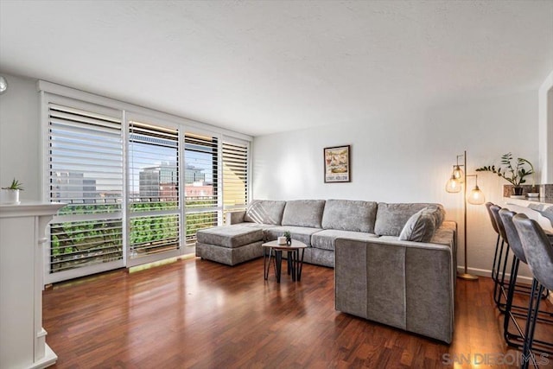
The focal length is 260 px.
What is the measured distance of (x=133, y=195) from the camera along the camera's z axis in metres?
3.77

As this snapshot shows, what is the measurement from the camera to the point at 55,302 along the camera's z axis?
2.65 meters

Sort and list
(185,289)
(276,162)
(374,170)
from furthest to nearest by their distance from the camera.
(276,162)
(374,170)
(185,289)

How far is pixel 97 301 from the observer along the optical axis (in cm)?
267

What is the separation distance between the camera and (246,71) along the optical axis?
106 inches

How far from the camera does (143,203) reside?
3867mm

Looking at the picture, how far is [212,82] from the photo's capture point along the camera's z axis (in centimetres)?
298

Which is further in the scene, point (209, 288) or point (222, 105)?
point (222, 105)

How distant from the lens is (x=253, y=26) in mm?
1958

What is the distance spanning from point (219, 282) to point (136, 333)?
1.21 m

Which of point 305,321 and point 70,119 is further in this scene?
point 70,119

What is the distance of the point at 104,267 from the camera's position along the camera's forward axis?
3.49 metres

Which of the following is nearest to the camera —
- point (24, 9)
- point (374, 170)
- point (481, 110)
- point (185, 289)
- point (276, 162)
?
point (24, 9)

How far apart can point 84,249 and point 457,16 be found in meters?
4.50

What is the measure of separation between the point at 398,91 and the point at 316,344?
2.99 m

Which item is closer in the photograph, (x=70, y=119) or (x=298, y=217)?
(x=70, y=119)

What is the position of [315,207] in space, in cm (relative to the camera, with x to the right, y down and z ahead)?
(71, 42, 466)

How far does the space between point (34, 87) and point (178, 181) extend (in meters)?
2.08

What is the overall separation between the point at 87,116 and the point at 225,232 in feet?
8.05

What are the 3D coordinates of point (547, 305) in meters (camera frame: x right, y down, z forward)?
(2.66, 1.19, 2.53)

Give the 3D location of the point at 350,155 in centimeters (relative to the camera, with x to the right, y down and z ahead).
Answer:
(132, -51, 461)

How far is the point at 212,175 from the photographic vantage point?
500 cm

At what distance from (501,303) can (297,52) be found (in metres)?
3.13
